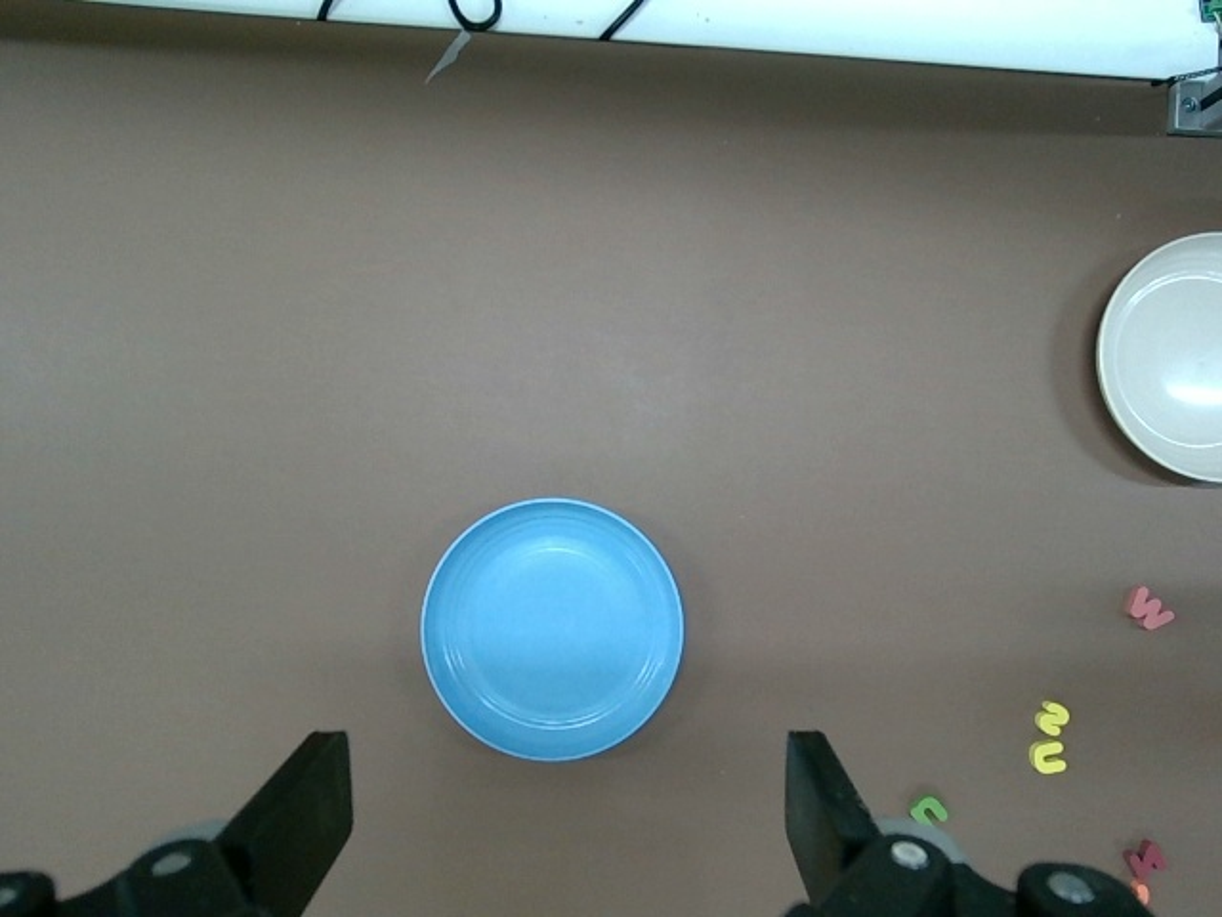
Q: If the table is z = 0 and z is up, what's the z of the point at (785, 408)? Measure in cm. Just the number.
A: 0.0
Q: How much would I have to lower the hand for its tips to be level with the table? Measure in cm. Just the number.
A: 41.8
